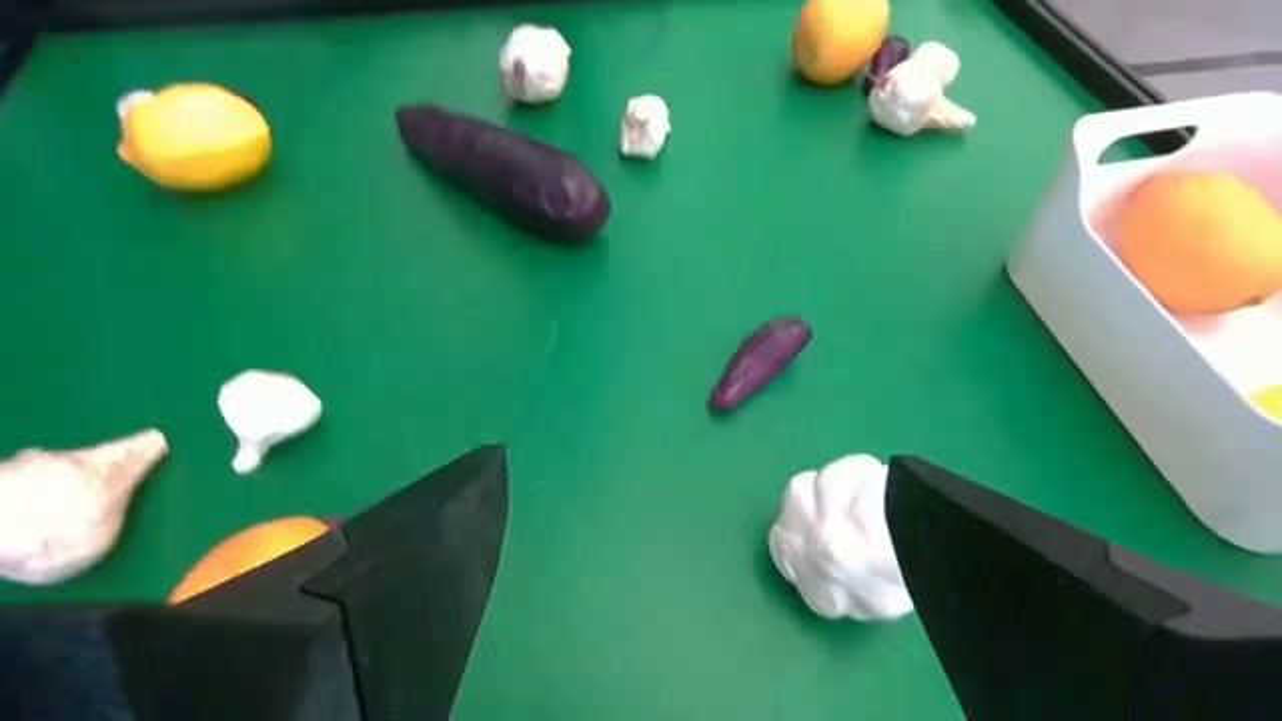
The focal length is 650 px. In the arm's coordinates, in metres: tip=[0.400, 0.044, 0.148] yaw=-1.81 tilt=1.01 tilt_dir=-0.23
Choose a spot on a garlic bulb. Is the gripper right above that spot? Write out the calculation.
Garlic bulb: pixel (69, 489)
Where the gripper would land: (684, 674)
Gap right in the image ≈ -0.211 m
Gap up in the image ≈ 0.048 m
Image right, in the arm's axes = (cos(yaw), sin(yaw)) = (cos(-1.81), sin(-1.81)) = (-0.237, -0.972)
Image up, in the arm's axes = (-sin(yaw), cos(yaw)) = (0.972, -0.237)
Move = gap right * image right + gap up * image up = -0.211 * (-0.237, -0.972) + 0.048 * (0.972, -0.237) = (0.097, 0.194) m
New position = tip + move = (0.400, 0.044) + (0.097, 0.194) = (0.497, 0.238) m
Distance to move = sqrt(0.097^2 + 0.194^2) = 0.217 m
Lined up (within 0.02 m)? 0.217 >= 0.02, so no
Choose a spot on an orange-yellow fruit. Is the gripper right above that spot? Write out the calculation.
Orange-yellow fruit: pixel (1198, 223)
Where the gripper would land: (684, 674)
Gap right in the image ≈ 0.252 m
Gap up in the image ≈ 0.188 m
Image right, in the arm's axes = (cos(yaw), sin(yaw)) = (cos(-1.81), sin(-1.81)) = (-0.237, -0.972)
Image up, in the arm's axes = (-sin(yaw), cos(yaw)) = (0.972, -0.237)
Move = gap right * image right + gap up * image up = 0.252 * (-0.237, -0.972) + 0.188 * (0.972, -0.237) = (0.123, -0.289) m
New position = tip + move = (0.400, 0.044) + (0.123, -0.289) = (0.523, -0.245) m
Distance to move = sqrt(0.123^2 + (-0.289)^2) = 0.314 m
Lined up (within 0.02 m)? 0.314 >= 0.02, so no
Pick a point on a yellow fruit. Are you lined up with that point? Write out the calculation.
Yellow fruit: pixel (844, 37)
Where the gripper would land: (684, 674)
Gap right in the image ≈ 0.118 m
Gap up in the image ≈ 0.374 m
Image right, in the arm's axes = (cos(yaw), sin(yaw)) = (cos(-1.81), sin(-1.81)) = (-0.237, -0.972)
Image up, in the arm's axes = (-sin(yaw), cos(yaw)) = (0.972, -0.237)
Move = gap right * image right + gap up * image up = 0.118 * (-0.237, -0.972) + 0.374 * (0.972, -0.237) = (0.336, -0.203) m
New position = tip + move = (0.400, 0.044) + (0.336, -0.203) = (0.736, -0.159) m
Distance to move = sqrt(0.336^2 + (-0.203)^2) = 0.393 m
Lined up (within 0.02 m)? 0.393 >= 0.02, so no
